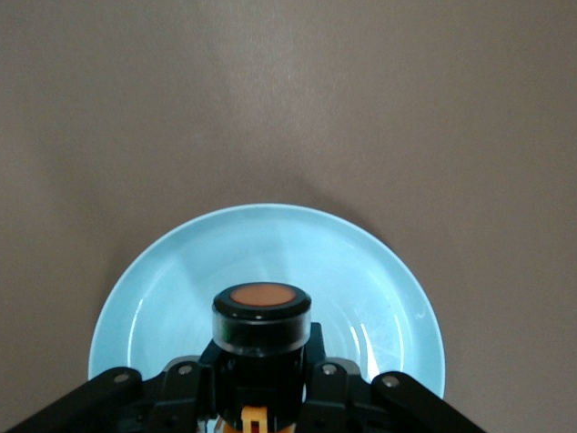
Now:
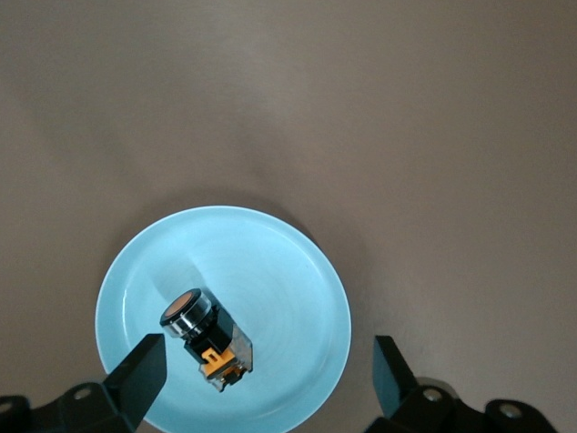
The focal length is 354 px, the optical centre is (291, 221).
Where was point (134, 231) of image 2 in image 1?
[167, 223]
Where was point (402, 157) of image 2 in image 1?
[534, 183]
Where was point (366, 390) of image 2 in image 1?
out of view
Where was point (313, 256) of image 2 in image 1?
[405, 295]
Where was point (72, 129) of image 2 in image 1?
[110, 72]
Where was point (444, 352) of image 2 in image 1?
out of view
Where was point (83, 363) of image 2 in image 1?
[60, 392]
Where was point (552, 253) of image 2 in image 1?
out of view
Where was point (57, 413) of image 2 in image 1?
on the gripper
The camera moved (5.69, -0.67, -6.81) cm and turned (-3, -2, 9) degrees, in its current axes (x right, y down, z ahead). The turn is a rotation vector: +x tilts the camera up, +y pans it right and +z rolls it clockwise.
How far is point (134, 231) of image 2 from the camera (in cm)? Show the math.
Match in image 1: (167, 223)
Lens distortion: small
With the camera's turn undone = (167, 223) rotated by (3, 2, -9) degrees = (181, 223)
Disparity in x = 181 - 134 = 47 px
Pixels from centre = 181 - 291 = -110 px
Depth = (focal length · move right - pixels from centre · move ahead) / disparity = (354 · 5.69 - (-110) · (-6.81)) / 47 = (2014.26 - 749.1) / 47 = 1265.16 / 47 = 26.9 cm
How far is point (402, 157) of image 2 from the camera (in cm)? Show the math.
Match in image 1: (534, 183)
Lens distortion: small
With the camera's turn undone = (534, 183) rotated by (3, 2, -9) degrees = (544, 123)
Disparity in x = 544 - 402 = 142 px
Pixels from centre = 544 - 291 = 253 px
Depth = (focal length · move right - pixels from centre · move ahead) / disparity = (354 · 5.69 - 253 · (-6.81)) / 142 = (2014.26 - (-1722.93)) / 142 = 3737.19 / 142 = 26.3 cm
